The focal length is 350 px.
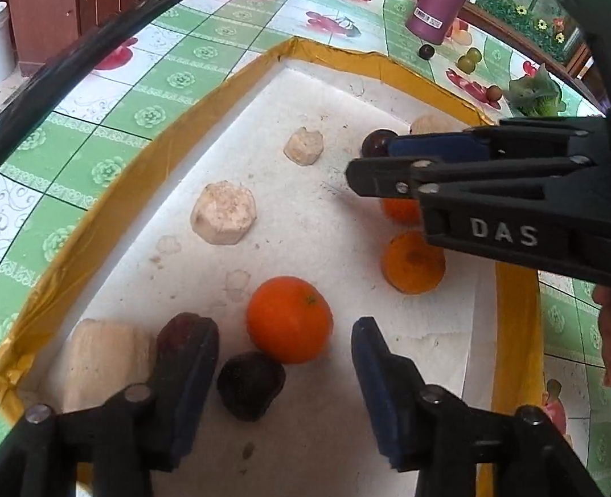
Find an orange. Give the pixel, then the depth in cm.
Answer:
(288, 318), 12.5 cm

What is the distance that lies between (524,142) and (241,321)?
15.6cm

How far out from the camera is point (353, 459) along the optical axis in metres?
0.13

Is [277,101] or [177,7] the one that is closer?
[277,101]

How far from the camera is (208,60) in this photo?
0.24 meters

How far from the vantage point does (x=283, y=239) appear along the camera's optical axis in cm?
17.7

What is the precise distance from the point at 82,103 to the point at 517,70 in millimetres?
663

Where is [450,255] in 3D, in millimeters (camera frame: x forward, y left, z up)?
(205, -90, -5)

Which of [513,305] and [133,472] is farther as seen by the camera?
[513,305]

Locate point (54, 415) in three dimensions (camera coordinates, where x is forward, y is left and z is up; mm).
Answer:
(63, 61, -43)

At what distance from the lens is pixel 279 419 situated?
13.0 centimetres

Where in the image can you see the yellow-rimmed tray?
(130, 179)

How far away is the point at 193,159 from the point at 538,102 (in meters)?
0.46

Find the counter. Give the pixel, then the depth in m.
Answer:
[152,70], 0.220 m

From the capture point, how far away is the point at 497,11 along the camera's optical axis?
3.156ft

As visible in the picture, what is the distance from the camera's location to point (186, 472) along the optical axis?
4.19 inches

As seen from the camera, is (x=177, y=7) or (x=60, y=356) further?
(x=177, y=7)

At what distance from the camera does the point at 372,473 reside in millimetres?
126

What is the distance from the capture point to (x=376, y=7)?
0.46m

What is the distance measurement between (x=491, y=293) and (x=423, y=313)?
4.5 cm
